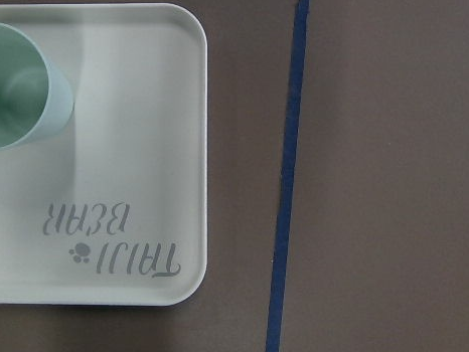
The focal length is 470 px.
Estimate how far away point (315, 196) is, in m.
0.349
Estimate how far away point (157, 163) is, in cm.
35.2
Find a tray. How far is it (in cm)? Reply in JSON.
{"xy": [87, 215], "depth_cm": 35.3}
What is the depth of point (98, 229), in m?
0.352
